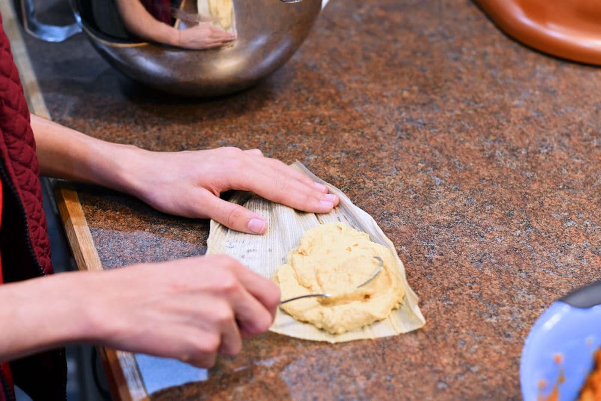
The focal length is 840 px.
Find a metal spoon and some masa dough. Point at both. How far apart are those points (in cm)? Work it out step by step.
Metal spoon: pixel (329, 296), depth ≈ 64.2 cm
Masa dough: pixel (339, 279), depth ≈ 65.5 cm
Offset in the image plane ≈ 1.5 cm
Depth offset = 65.5 - 64.2 = 1.3 cm
Total distance = √(offset in the image plane² + depth offset²) = √(1.5² + 1.3²) = 2.0 cm
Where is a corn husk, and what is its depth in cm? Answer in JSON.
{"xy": [288, 239], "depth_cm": 70.5}
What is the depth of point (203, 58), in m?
0.78
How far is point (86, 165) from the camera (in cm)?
74.0
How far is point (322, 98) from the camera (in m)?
0.90
